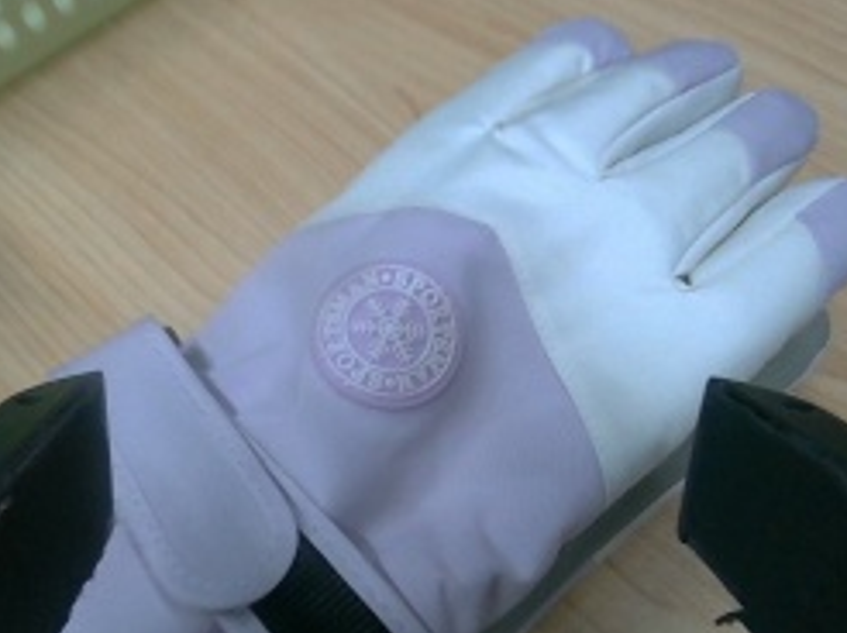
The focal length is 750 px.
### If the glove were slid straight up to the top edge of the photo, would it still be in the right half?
Yes.

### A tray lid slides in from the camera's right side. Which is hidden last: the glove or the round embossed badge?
The round embossed badge.

